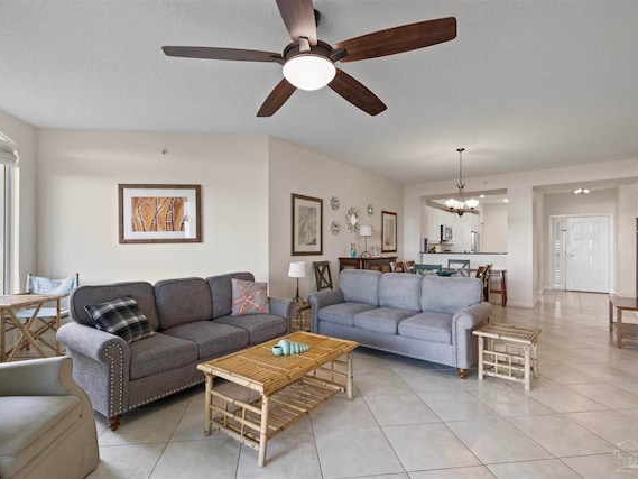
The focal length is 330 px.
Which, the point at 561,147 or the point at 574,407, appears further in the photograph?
the point at 561,147

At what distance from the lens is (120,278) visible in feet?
13.3

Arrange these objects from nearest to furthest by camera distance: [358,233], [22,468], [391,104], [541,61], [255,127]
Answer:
[22,468] → [541,61] → [391,104] → [255,127] → [358,233]

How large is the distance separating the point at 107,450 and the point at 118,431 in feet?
0.71

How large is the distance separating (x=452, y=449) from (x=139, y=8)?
3252 millimetres

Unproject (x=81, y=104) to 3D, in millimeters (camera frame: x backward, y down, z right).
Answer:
(-3273, -1351, -2389)

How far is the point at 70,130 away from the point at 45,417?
3747 millimetres

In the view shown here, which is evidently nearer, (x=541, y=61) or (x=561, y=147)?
(x=541, y=61)

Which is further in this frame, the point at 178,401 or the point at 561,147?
the point at 561,147

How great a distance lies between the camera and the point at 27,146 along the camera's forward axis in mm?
3796

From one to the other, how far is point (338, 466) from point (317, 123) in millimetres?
3375

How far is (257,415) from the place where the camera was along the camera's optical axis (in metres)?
2.34

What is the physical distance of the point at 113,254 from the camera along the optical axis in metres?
4.05

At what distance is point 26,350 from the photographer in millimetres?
3668

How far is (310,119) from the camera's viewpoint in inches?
149

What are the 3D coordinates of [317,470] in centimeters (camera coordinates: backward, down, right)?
(-182, 128, -1)

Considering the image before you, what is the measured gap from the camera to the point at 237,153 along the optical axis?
436cm

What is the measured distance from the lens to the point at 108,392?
7.06 feet

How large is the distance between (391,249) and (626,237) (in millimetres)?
4730

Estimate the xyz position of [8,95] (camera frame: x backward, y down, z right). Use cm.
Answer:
(-308, -136, -294)

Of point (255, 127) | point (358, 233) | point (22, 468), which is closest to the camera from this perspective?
point (22, 468)

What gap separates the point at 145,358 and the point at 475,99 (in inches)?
142

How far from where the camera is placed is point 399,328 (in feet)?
11.1
